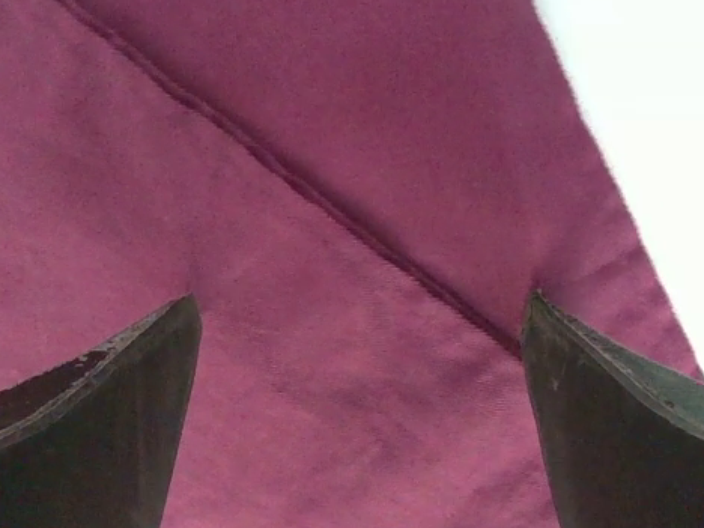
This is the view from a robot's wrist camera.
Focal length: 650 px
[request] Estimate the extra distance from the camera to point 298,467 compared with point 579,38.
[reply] Approximately 1.7 inches.
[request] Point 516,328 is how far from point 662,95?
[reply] I get 2.4 inches.
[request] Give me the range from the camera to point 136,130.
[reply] I'd estimate 5.7 inches.
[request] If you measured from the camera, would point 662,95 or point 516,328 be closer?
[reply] Point 662,95 sits closer.
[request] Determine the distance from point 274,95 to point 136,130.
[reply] It comes to 1.3 inches.
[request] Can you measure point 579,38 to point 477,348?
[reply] It comes to 2.9 inches.
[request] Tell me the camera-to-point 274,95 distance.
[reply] Roughly 5.5 inches from the viewpoint.
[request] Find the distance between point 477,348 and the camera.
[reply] I'd say 6.2 inches.
